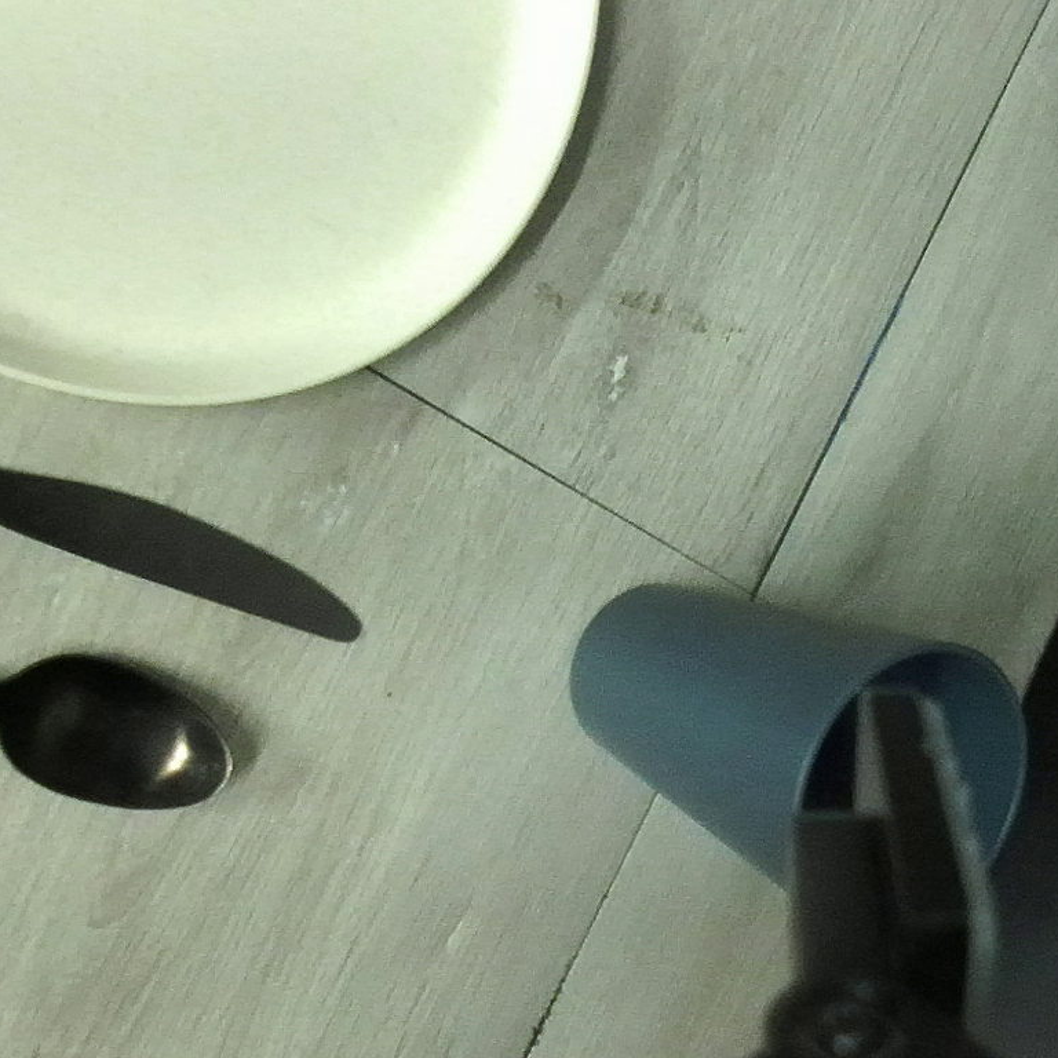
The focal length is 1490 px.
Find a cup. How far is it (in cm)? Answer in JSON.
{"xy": [725, 700], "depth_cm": 44.4}
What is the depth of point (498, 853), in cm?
53.3
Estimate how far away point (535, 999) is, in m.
0.561
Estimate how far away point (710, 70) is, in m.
0.494
